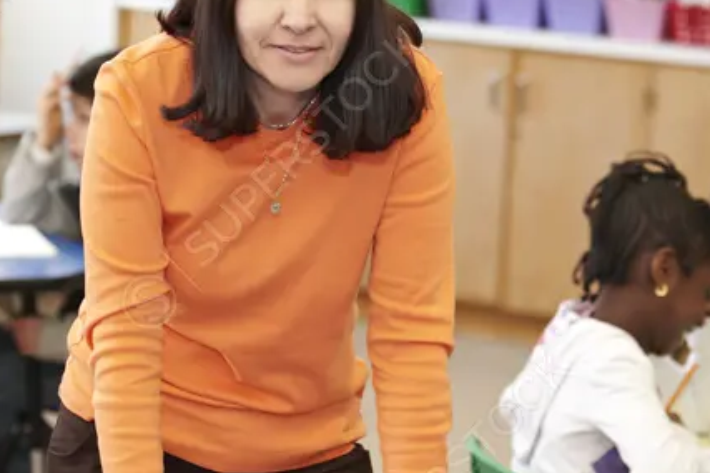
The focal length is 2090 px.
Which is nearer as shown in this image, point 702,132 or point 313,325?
point 313,325

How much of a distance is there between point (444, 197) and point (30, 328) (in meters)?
2.22

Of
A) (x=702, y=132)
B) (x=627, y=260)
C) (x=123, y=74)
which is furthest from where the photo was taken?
(x=702, y=132)

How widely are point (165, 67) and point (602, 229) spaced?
3.23 feet

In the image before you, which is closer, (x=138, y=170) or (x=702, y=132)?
(x=138, y=170)

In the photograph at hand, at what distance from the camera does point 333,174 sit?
76.6 inches

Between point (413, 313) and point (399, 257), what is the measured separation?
0.18 ft

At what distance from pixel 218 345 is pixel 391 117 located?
271 mm

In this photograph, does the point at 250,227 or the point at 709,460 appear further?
the point at 709,460

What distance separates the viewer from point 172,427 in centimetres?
201

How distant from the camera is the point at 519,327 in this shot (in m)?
6.57

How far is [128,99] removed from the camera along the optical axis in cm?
188

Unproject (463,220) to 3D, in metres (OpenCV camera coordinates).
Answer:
(0.34, -0.05, 6.55)

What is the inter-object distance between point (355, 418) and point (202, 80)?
427mm

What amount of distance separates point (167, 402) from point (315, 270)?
0.64 feet

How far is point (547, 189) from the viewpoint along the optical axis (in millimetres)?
6405

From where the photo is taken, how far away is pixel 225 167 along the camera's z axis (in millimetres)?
1918

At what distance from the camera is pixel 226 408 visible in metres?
2.01

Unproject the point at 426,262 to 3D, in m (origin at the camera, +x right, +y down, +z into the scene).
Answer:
(0.07, 0.02, 1.99)

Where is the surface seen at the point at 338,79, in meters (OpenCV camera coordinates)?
(-0.02, -0.14, 1.92)

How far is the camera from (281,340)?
6.51 feet

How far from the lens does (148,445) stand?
1.87m

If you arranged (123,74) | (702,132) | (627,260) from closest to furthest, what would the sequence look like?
1. (123,74)
2. (627,260)
3. (702,132)
